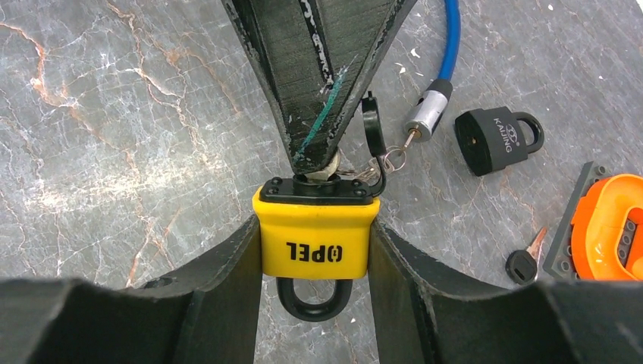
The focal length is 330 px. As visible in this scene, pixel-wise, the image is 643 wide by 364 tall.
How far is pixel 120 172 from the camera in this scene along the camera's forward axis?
0.227 metres

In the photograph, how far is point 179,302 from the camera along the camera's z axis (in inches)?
2.14

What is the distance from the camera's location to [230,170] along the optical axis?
0.245 m

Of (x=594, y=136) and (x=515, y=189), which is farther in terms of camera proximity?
(x=594, y=136)

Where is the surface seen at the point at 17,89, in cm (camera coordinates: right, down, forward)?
(-20.8, -6.4, 22.4)

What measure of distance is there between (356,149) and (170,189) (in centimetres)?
14.6

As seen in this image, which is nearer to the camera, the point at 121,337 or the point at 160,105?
the point at 121,337

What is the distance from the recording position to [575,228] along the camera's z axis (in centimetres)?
28.7

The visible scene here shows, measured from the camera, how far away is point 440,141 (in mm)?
295

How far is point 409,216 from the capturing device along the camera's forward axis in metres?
0.270

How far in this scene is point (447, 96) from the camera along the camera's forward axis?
0.924 ft

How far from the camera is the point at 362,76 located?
108 millimetres

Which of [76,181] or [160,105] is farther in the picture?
[160,105]

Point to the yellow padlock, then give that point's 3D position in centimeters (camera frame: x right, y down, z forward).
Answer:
[315, 246], at (-0.2, 2.5, 12.6)

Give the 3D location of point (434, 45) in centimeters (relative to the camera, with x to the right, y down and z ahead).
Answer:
(11.2, -13.6, 32.1)

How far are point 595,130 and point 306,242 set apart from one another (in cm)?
37.9

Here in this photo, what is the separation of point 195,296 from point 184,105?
218mm

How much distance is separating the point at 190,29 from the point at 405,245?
0.253 metres
